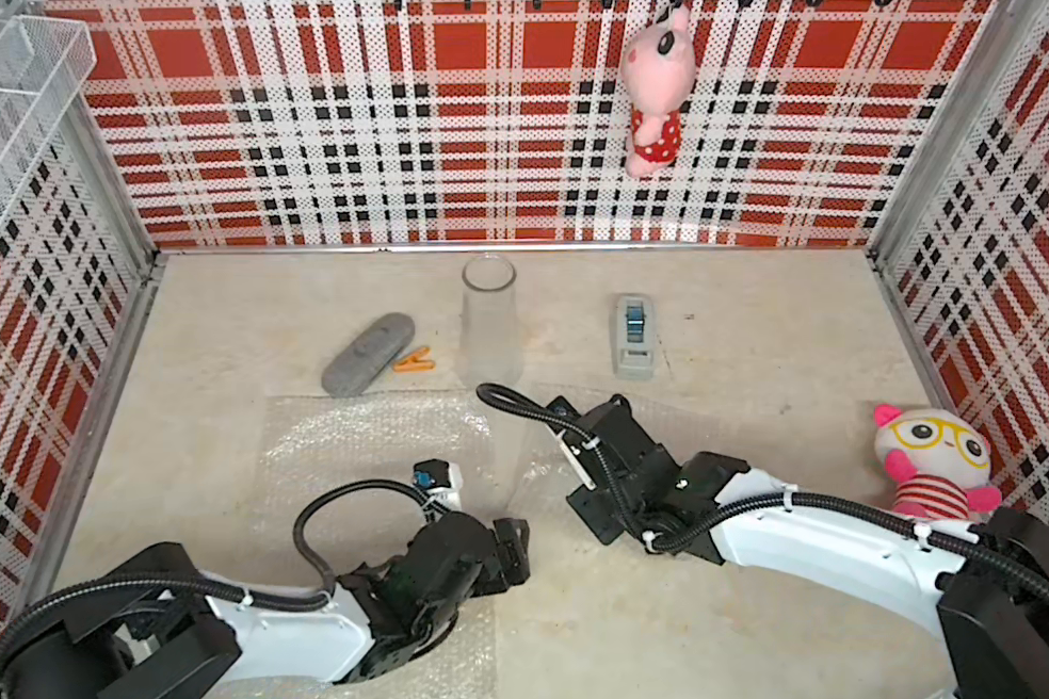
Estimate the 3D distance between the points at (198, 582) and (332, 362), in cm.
58.8
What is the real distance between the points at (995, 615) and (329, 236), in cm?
105.1
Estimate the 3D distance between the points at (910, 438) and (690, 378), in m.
0.278
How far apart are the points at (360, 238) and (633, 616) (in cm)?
72.6
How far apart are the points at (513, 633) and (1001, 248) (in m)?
0.783
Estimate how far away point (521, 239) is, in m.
1.285
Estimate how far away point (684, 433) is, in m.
1.013
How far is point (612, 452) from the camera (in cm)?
67.1
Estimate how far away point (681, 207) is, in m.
1.247
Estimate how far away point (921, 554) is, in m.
0.487
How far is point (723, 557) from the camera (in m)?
0.612
